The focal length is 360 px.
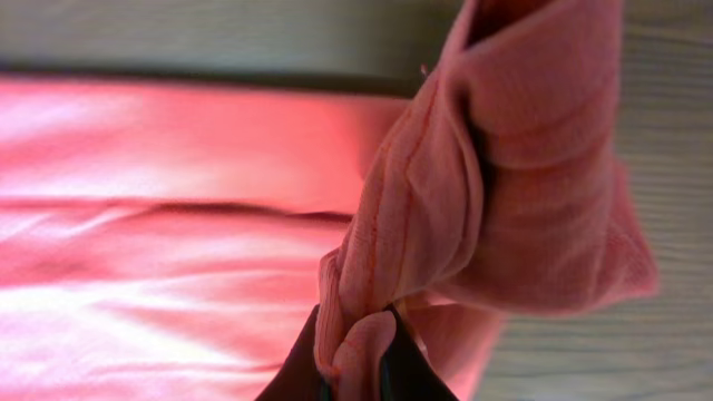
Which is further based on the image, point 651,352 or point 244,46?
point 651,352

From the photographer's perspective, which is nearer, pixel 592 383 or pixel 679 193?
pixel 679 193

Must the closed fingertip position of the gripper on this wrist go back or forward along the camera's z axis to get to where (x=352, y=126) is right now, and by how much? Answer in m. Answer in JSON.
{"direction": "forward", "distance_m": 0.034}

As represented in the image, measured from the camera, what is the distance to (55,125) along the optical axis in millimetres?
127

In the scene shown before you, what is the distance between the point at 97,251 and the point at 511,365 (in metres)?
0.20

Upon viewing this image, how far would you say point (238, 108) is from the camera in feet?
0.42

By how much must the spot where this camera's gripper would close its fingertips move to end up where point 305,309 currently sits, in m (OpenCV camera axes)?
(-0.020, 0.011, 0.056)

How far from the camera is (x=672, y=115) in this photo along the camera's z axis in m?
0.14

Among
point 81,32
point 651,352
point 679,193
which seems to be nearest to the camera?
point 81,32

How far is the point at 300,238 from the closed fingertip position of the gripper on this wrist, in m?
0.05

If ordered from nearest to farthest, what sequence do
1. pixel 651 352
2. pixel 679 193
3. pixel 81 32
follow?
1. pixel 81 32
2. pixel 679 193
3. pixel 651 352

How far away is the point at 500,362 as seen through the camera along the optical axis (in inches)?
7.30

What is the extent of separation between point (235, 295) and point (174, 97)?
0.08 meters

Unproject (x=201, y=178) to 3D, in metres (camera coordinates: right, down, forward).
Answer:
(-0.056, -0.007, 0.133)

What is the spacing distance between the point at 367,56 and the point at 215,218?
8.3 cm

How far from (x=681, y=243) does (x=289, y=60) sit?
0.609ft

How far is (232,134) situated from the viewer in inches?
5.05

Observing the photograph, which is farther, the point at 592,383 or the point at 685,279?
the point at 592,383

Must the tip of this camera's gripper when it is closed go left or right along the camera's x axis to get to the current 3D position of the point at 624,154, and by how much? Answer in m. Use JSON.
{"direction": "right", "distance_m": 0.110}

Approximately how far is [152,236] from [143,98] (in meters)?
0.05

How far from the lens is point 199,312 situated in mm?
152

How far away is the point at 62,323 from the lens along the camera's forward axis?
0.15m

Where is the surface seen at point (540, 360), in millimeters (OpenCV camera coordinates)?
(97, 83, 185)

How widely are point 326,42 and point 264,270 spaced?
89mm

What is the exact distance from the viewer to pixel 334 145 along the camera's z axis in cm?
13.0

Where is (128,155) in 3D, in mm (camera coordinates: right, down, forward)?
(-81, -16, 130)

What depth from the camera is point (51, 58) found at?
13.0cm
